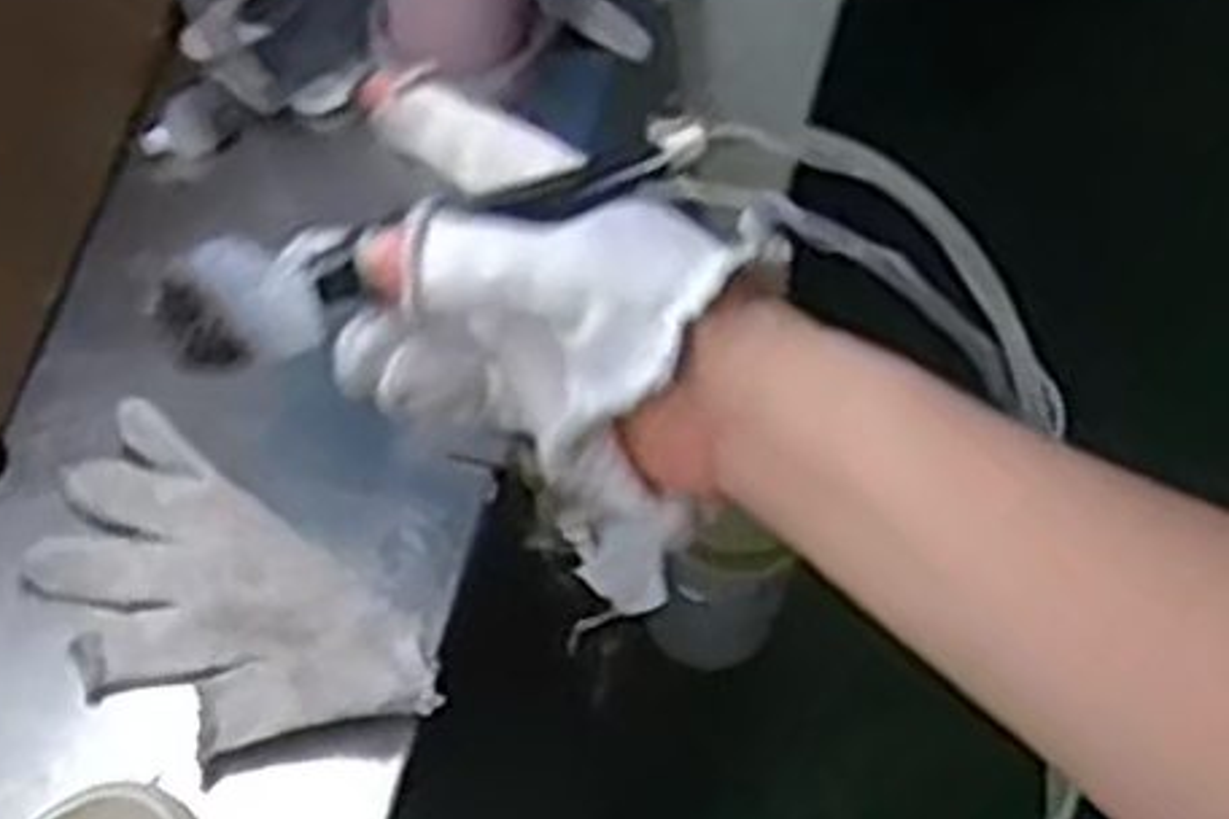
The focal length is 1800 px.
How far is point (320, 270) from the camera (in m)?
0.483
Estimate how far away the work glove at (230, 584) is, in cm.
74.4
